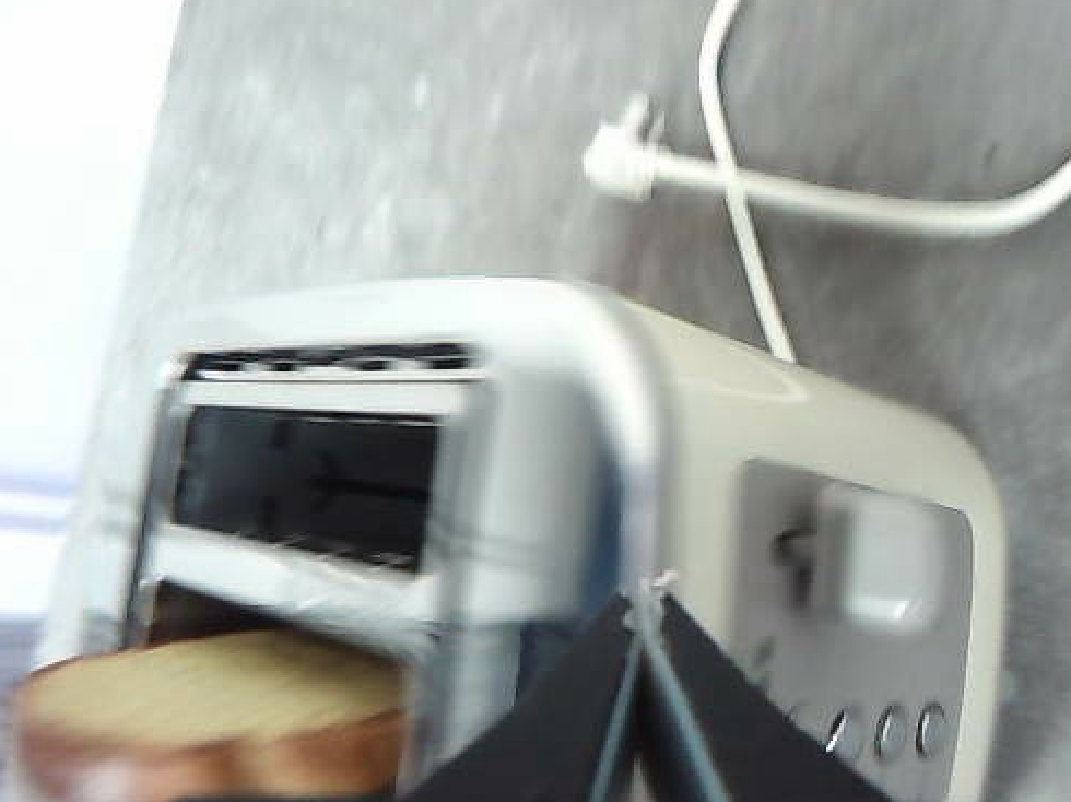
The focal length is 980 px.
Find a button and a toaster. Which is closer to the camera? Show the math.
Button: pixel (892, 730), depth ≈ 24.3 cm
Toaster: pixel (503, 503), depth ≈ 20.1 cm
Comparison: 20.1 < 24.3
Closer to the camera: toaster
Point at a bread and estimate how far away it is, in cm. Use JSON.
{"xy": [261, 711], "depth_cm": 22.6}
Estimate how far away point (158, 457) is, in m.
0.324
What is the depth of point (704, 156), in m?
0.441
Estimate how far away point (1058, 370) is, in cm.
31.4
